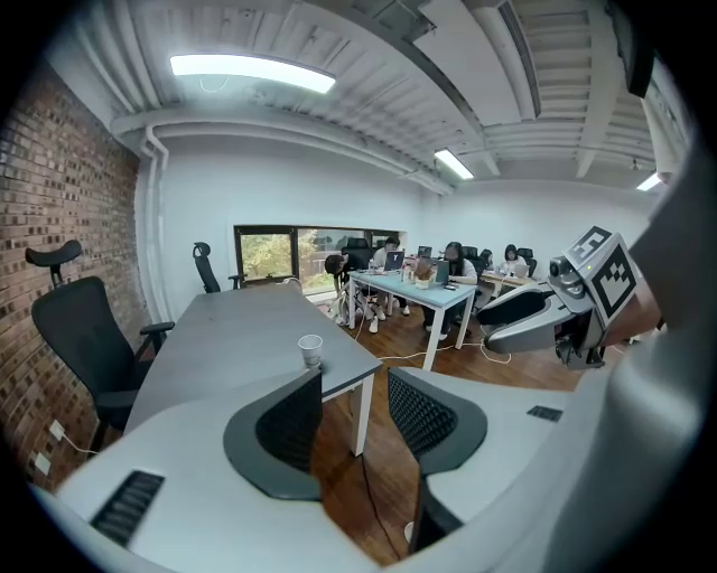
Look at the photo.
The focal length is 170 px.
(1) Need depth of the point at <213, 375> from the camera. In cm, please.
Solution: Roughly 37 centimetres.
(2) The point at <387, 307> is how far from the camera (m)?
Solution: Roughly 2.49 metres.
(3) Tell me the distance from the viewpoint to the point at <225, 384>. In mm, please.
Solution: Roughly 356 millimetres.
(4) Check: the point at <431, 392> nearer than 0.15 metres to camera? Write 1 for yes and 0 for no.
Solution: 1
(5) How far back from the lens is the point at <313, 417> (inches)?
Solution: Roughly 3 inches.
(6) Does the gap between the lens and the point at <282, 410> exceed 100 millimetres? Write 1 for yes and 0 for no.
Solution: 0
